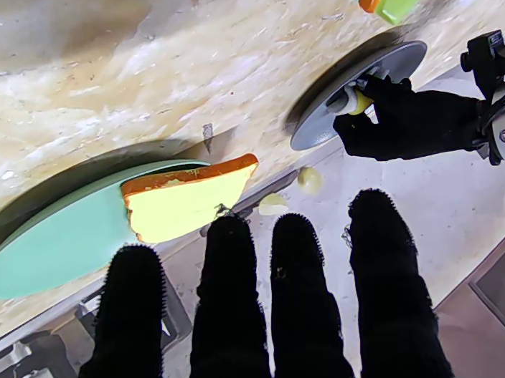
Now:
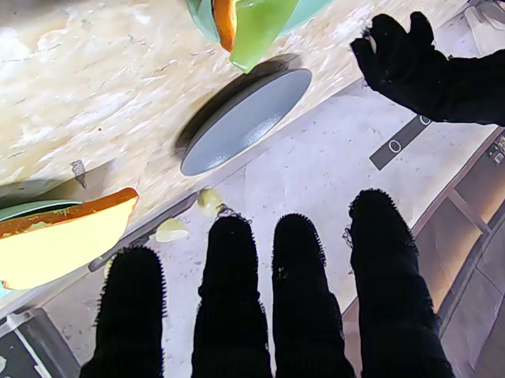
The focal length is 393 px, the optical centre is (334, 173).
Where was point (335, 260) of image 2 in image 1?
[429, 248]
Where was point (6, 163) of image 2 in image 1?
[154, 119]
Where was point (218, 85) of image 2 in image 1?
[337, 55]
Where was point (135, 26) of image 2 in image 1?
out of view
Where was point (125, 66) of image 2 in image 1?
[265, 27]
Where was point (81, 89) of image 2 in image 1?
[225, 48]
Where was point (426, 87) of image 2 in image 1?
moved
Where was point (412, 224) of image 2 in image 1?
out of view
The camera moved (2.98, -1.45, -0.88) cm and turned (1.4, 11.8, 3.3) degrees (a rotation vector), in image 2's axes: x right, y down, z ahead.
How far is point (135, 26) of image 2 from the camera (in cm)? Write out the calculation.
Same point in image 1: out of view, so can't triangulate
Depth by eye ~ 20.4 cm
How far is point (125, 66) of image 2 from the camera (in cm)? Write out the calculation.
Same point in image 1: (265, 27)
Lens distortion: small
With the camera's turn undone = (265, 27) rotated by (-1.4, -11.8, -3.3) degrees = (169, 36)
Shift in x = 169 - 125 = 44 px
Pixels from centre = 169 - 334 = -165 px
Depth = (focal length * move right - pixels from centre * move ahead) / shift = (393 * 2.98 - (-165) * (-0.88)) / 44 = (1171.14 - 145.2) / 44 = 1025.94 / 44 = 23.3 cm
